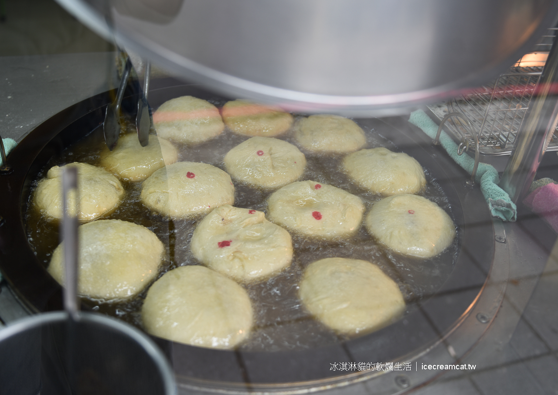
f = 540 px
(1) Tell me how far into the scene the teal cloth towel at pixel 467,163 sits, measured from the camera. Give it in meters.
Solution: ~0.667 m.
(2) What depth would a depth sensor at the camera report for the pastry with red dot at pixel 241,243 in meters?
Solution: ~0.589 m.
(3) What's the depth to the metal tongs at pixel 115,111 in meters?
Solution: ~0.659 m.
